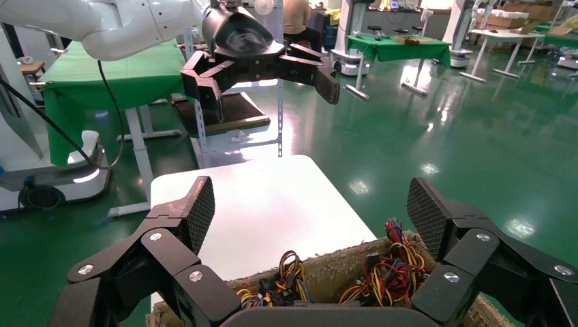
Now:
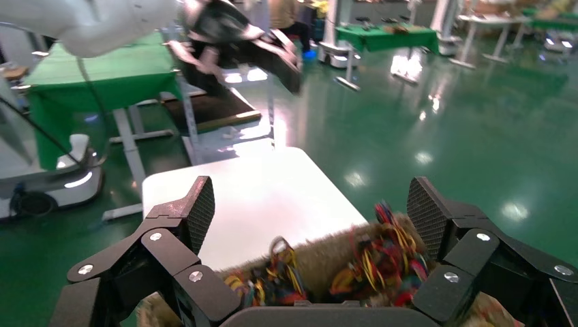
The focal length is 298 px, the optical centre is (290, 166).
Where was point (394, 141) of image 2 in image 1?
[401, 151]
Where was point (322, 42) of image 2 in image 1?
[333, 49]
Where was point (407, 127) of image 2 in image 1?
[415, 138]
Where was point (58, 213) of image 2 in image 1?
[65, 207]
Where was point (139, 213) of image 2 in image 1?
[144, 212]
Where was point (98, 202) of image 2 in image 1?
[104, 199]
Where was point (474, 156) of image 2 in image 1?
[481, 170]
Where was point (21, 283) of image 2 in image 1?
[25, 276]
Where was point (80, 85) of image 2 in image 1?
[93, 83]
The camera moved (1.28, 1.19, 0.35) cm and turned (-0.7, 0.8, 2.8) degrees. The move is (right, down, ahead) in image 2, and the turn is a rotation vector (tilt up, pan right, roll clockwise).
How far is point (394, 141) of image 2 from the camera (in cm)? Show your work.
Match in image 1: (401, 151)
Lens distortion: small
Without the rotation = (401, 151) rotated by (0.7, -0.8, -2.8) degrees = (395, 142)
Disparity in x = 395 - 394 = 1 px, too small to triangulate
Depth ≈ 246.3 cm
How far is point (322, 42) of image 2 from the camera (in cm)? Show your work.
Match in image 1: (333, 49)
Lens distortion: small
Without the rotation = (333, 49) rotated by (0.7, -0.8, -2.8) degrees = (323, 43)
Disparity in x = 323 - 322 = 1 px, too small to triangulate
Depth ≈ 440.9 cm
